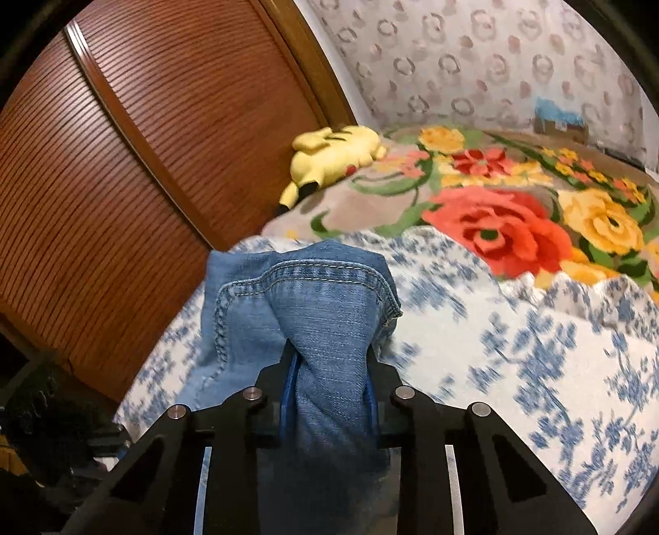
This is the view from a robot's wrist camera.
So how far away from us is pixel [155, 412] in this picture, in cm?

Maybe 26.1 centimetres.

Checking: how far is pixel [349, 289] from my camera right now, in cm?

It's 10.6 centimetres away.

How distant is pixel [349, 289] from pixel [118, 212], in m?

Somewhere around 0.721 metres.

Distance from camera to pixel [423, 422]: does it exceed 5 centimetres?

Yep.

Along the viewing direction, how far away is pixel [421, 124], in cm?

Somewhere near 136.1 centimetres.

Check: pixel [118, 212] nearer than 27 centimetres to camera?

Nope.

